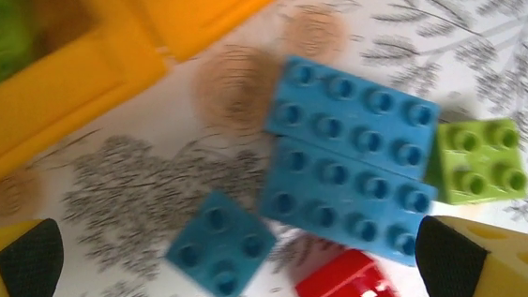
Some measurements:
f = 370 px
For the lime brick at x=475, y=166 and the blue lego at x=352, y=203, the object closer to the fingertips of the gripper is the blue lego.
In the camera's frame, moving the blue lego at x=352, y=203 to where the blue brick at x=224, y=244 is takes 5 centimeters to the left, 1 centimeter down and 0 centimeters back.
